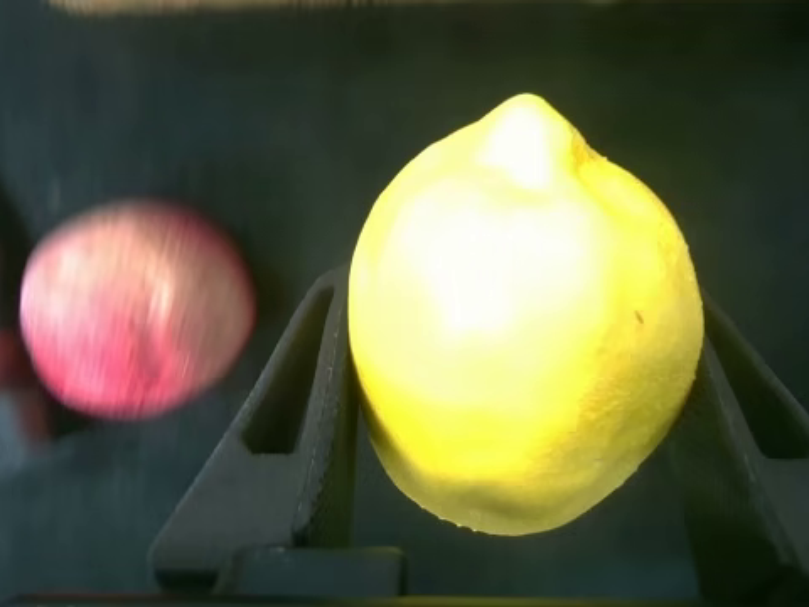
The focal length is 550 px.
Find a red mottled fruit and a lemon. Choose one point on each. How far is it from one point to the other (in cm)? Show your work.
Red mottled fruit: at (137, 304), depth ≈ 17.1 cm
Lemon: at (526, 321), depth ≈ 7.7 cm
Difference across the image ≈ 11.1 cm
Depth difference = 17.1 - 7.7 = 9.4 cm
Distance = √(difference across the image² + depth difference²) = √(11.1² + 9.4²) = 14.5 cm
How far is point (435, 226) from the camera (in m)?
0.085
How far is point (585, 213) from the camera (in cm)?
8.1
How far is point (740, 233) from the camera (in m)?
0.204
